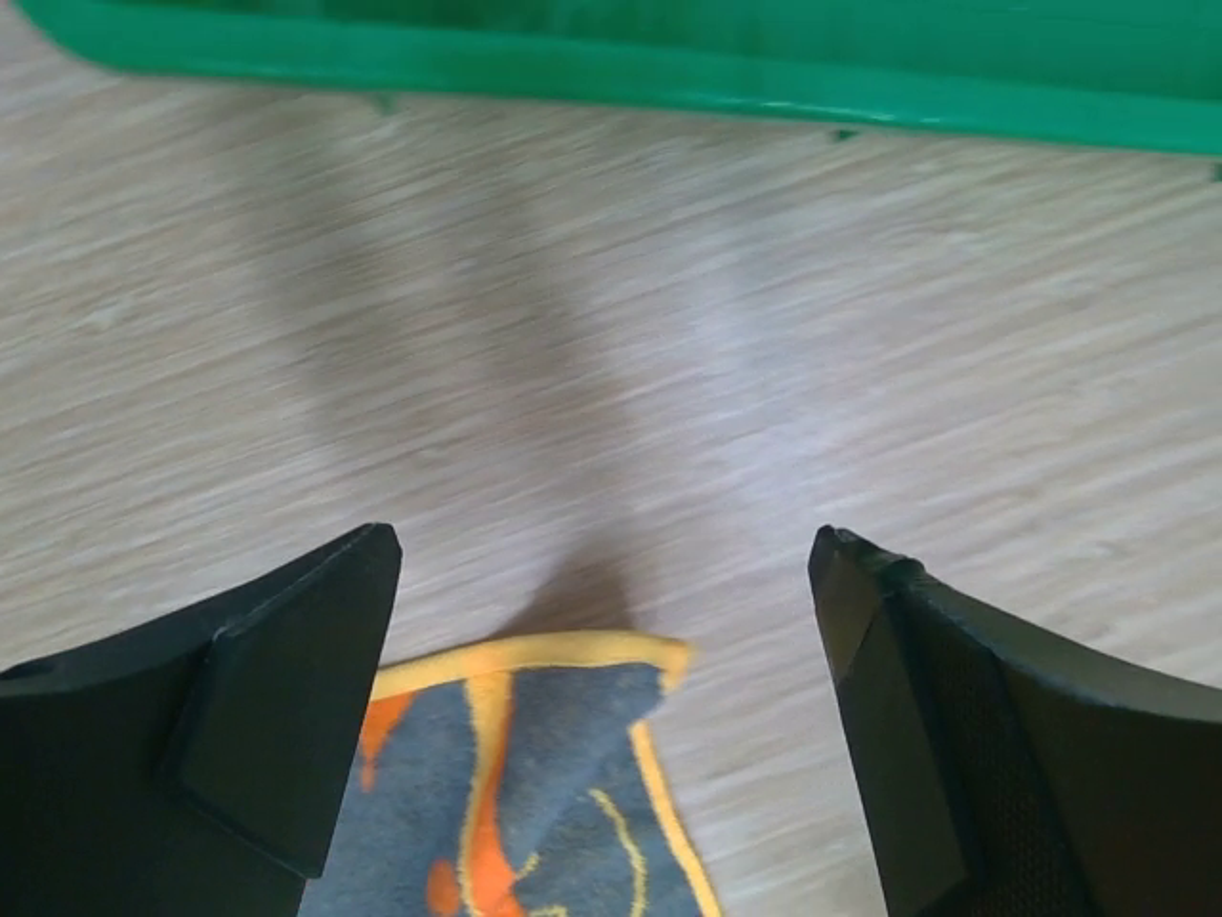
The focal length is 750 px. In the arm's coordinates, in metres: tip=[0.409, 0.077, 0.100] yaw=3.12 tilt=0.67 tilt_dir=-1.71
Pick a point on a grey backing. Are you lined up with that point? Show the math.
Grey backing: pixel (554, 765)
Where the gripper would land if lowered straight down: (578, 455)
Error right in the image ≈ -0.009 m
Error up in the image ≈ -0.112 m
Image right, in the arm's axes = (cos(yaw), sin(yaw)) = (cos(3.12), sin(3.12)) = (-1.000, 0.022)
Image up, in the arm's axes = (-sin(yaw), cos(yaw)) = (-0.022, -1.000)
Move = error right · image right + error up · image up = -0.009 · (-1.000, 0.022) + (-0.112) · (-0.022, -1.000) = (0.011, 0.112) m
Goal = tip + move = (0.409, 0.077) + (0.011, 0.112) = (0.420, 0.189) m
Distance to move = √(0.011² + 0.112²) = 0.113 m
Lined up (within 0.02 m)? 0.113 ≥ 0.02, so no
